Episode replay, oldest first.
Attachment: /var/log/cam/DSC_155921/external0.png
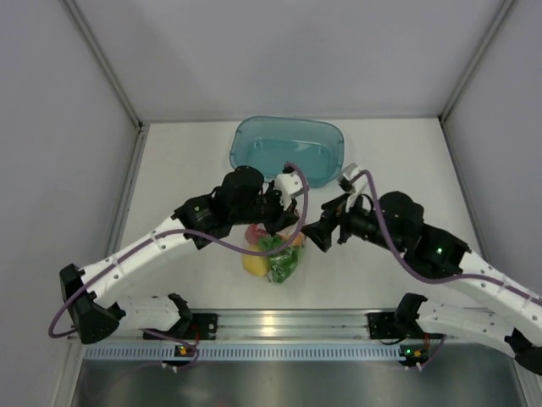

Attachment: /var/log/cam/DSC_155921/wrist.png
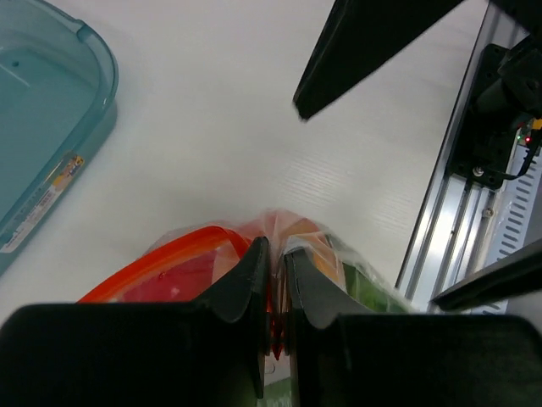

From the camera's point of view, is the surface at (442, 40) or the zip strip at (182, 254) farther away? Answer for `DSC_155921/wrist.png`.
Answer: The surface at (442, 40)
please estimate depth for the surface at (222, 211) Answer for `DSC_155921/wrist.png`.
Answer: 40 cm
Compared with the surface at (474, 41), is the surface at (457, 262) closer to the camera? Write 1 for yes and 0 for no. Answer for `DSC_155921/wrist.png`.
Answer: 1
